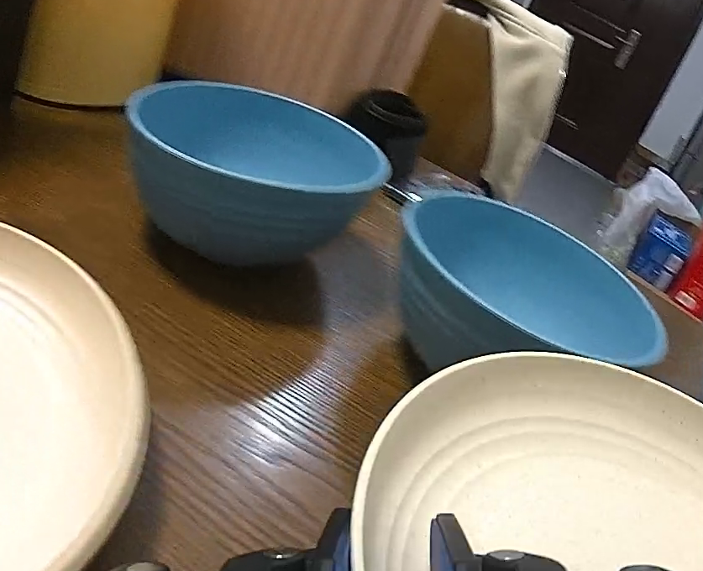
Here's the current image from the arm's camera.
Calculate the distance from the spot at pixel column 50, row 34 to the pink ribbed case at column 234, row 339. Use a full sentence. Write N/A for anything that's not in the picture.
N/A
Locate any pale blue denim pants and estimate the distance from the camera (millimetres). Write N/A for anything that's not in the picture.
N/A
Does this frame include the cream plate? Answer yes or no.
Yes.
